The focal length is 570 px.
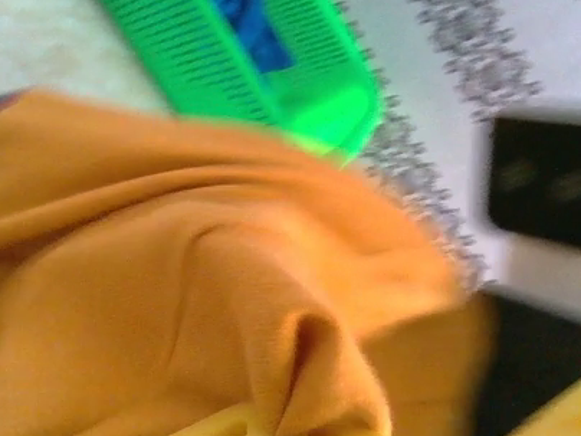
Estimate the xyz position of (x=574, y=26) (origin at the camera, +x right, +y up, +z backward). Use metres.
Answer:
(0.270, 0.182, -0.545)

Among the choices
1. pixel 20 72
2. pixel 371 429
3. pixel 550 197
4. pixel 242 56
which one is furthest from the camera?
pixel 242 56

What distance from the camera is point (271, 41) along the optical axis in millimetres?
617

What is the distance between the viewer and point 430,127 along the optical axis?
631 mm

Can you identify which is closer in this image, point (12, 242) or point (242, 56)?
point (12, 242)

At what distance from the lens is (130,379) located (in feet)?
0.36

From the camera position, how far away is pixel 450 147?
0.63 meters

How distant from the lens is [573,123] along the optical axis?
164 mm

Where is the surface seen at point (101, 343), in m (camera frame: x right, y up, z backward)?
(-0.038, -0.025, -0.112)

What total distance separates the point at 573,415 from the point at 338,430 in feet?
0.22

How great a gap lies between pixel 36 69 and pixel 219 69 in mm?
128

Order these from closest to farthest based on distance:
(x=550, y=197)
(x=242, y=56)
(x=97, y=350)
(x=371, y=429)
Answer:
(x=371, y=429) < (x=97, y=350) < (x=550, y=197) < (x=242, y=56)

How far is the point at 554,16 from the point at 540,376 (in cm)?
48.0

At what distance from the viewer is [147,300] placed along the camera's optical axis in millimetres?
109

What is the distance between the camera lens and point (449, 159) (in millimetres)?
633

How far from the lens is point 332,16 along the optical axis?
0.61 metres

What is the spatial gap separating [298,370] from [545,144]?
12.4 centimetres

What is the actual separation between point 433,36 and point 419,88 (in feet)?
0.18

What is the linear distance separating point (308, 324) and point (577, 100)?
569mm

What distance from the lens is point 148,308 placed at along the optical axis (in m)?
0.11

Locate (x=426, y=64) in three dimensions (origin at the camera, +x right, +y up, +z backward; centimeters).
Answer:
(14.5, 16.5, -61.3)

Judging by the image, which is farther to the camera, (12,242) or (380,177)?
(380,177)

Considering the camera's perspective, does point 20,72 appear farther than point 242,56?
No
